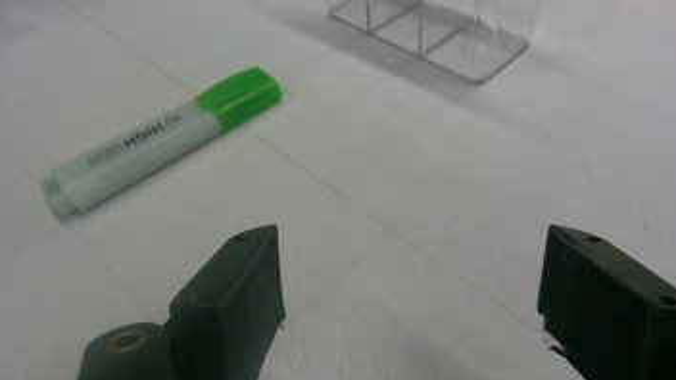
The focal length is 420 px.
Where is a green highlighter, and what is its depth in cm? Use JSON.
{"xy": [98, 173], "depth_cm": 18.8}
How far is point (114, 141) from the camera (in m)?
0.199
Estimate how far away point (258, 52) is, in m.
0.264
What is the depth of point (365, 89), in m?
0.238
